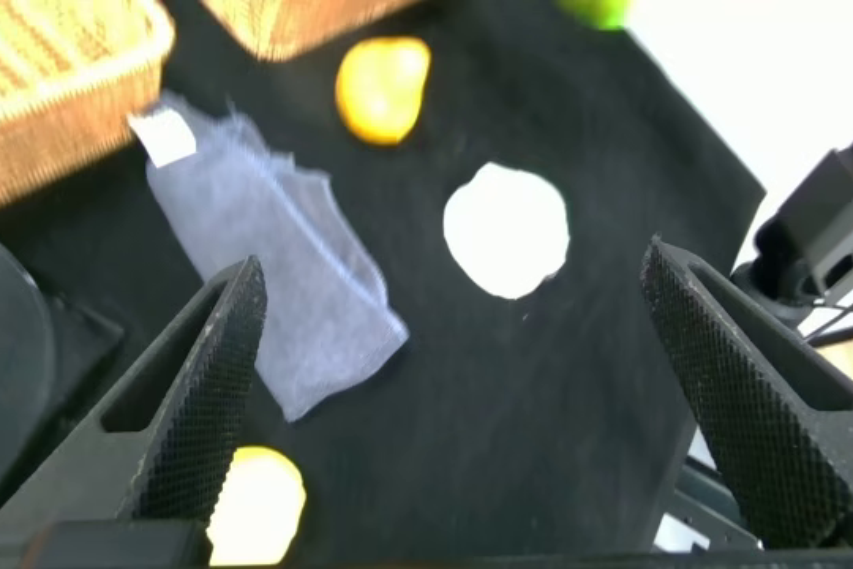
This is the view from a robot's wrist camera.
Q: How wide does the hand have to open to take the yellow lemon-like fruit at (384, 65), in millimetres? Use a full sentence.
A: Side to side, the width of the yellow lemon-like fruit at (384, 65) is about 66 millimetres.
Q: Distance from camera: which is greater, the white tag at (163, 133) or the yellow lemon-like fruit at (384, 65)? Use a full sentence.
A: Between the yellow lemon-like fruit at (384, 65) and the white tag at (163, 133), the one that lies farther from the camera is the yellow lemon-like fruit.
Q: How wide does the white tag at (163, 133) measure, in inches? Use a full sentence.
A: The estimated width of the white tag at (163, 133) is 1.1 inches.
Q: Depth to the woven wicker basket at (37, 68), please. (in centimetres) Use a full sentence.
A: The woven wicker basket at (37, 68) sits 29.9 centimetres from the camera.
